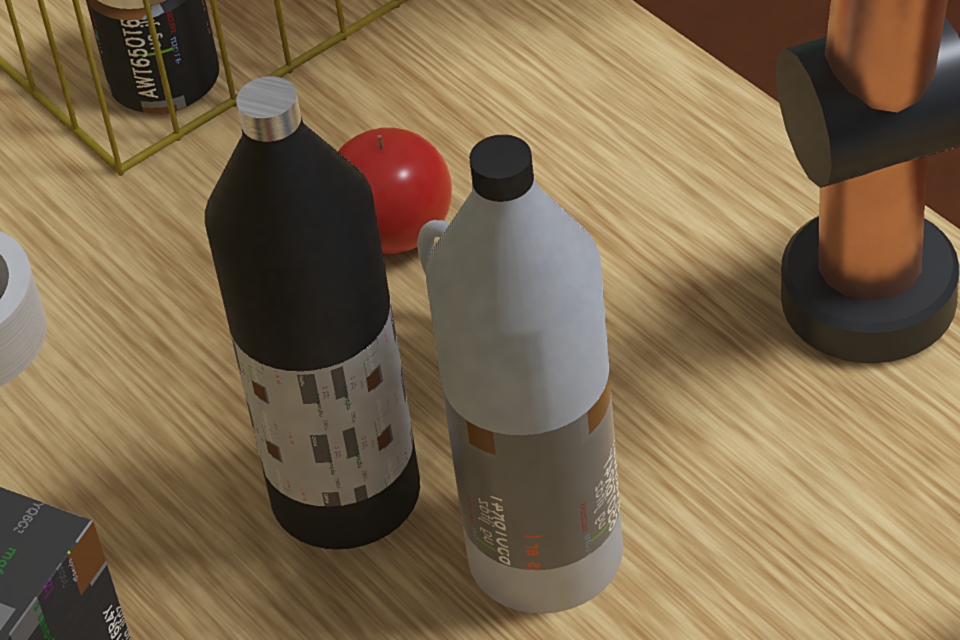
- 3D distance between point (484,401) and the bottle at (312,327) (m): 0.10
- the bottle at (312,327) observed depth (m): 1.36
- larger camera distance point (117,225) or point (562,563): point (117,225)
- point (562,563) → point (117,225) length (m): 0.43
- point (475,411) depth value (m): 1.34
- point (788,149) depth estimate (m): 1.69
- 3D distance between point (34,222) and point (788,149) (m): 0.49
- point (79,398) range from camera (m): 1.60
